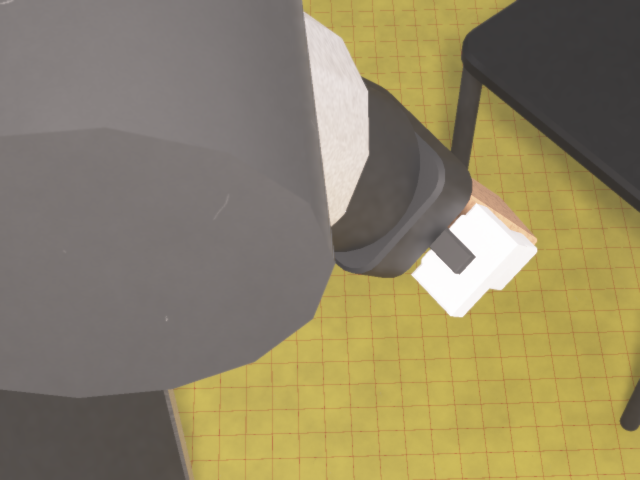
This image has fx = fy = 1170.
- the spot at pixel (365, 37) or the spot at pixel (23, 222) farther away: the spot at pixel (365, 37)
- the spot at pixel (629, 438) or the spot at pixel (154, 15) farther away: the spot at pixel (629, 438)
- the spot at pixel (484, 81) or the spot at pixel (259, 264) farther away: the spot at pixel (484, 81)
